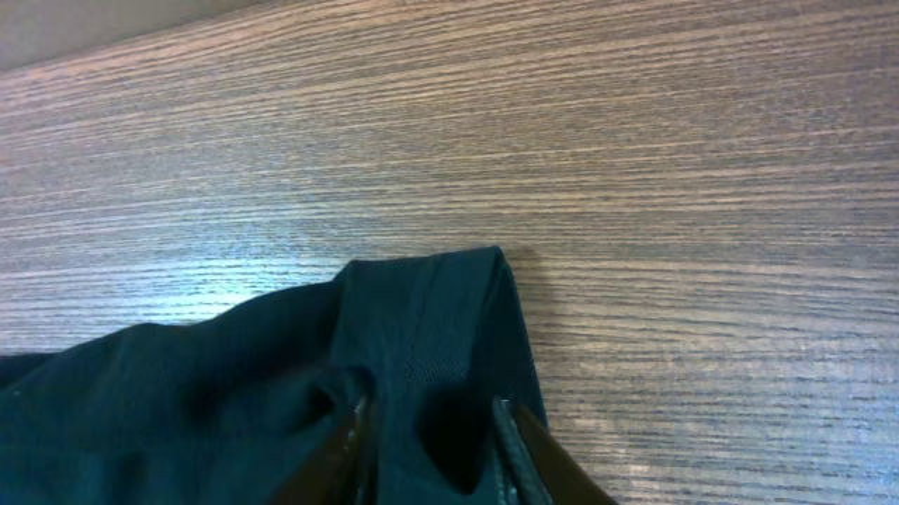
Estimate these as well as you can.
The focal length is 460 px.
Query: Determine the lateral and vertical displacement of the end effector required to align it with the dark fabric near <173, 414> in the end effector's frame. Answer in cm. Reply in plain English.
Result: To center the dark fabric near <173, 414> on the tool axis, the gripper moves 9.2 centimetres to the left and 4.3 centimetres down.
